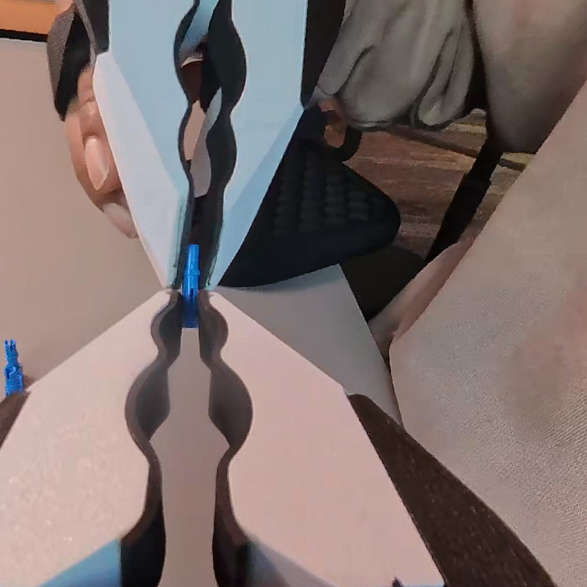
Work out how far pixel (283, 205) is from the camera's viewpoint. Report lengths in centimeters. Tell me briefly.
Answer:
The estimated depth of pixel (283, 205) from the camera is 36.0 centimeters.
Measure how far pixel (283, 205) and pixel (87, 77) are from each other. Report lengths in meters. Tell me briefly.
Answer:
The actual distance between pixel (283, 205) and pixel (87, 77) is close to 0.205 meters.
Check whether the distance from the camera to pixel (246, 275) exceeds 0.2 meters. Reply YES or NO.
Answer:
YES.
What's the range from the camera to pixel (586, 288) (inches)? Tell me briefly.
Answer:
In camera coordinates, pixel (586, 288) has a depth of 8.7 inches.
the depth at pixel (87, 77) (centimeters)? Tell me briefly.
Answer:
Pixel (87, 77) has a depth from the camera of 16.3 centimeters.
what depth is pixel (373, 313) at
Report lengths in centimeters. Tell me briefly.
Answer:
The distance from the camera to pixel (373, 313) is 39.5 centimeters.
